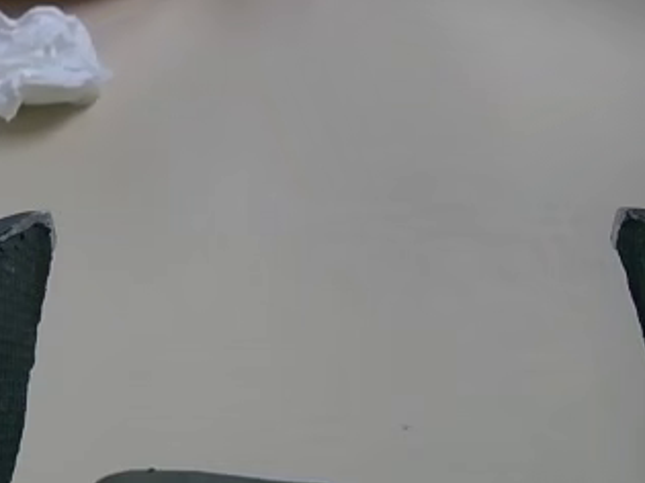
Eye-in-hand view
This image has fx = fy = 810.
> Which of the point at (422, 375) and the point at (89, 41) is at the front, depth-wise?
the point at (422, 375)
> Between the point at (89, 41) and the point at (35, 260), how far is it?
7.5 inches
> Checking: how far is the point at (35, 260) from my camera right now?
3.8 inches
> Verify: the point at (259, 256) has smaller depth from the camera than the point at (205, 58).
yes
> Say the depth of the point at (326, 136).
10.3 inches
